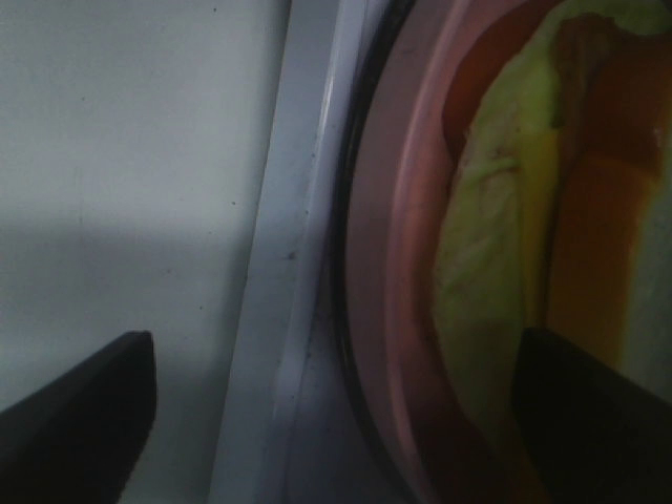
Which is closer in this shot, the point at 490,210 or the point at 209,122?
the point at 490,210

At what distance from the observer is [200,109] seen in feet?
0.567

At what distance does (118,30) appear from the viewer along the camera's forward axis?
0.514ft

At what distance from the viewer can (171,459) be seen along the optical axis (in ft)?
0.608

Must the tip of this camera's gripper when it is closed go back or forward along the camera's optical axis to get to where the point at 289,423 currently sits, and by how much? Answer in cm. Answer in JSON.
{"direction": "forward", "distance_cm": 3.4}

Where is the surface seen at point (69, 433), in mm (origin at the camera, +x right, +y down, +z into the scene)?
(-41, 31, 83)

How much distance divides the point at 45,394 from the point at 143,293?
0.282ft

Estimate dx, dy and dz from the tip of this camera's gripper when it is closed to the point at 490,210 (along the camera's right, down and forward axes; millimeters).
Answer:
(39, -37, 11)

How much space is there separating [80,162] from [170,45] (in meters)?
0.046

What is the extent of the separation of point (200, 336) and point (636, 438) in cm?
14.1

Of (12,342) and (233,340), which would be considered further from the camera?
(233,340)

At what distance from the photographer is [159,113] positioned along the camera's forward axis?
16.6 cm

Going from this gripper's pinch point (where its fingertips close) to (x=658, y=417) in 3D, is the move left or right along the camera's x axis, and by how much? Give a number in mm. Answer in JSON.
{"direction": "right", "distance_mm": 49}

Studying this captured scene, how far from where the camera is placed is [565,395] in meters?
0.099

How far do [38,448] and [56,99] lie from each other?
0.109 meters

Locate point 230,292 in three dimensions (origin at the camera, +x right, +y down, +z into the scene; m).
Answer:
(-0.038, 0.022, 0.188)

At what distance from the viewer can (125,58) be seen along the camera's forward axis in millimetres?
159

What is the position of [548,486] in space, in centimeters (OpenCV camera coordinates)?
(4.3, 5.1, 10.7)

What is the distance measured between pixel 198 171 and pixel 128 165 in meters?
0.022

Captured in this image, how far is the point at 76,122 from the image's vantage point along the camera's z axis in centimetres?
15.4

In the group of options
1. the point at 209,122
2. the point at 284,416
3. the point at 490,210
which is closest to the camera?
the point at 490,210

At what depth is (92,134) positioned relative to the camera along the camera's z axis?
0.157 m

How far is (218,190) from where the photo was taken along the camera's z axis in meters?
0.181

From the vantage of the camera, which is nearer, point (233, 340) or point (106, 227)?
point (106, 227)

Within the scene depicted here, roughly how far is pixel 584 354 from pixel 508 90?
0.212 feet

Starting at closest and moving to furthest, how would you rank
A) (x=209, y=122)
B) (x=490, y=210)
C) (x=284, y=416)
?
(x=490, y=210) < (x=284, y=416) < (x=209, y=122)

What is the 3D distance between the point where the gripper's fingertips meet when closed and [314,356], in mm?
36
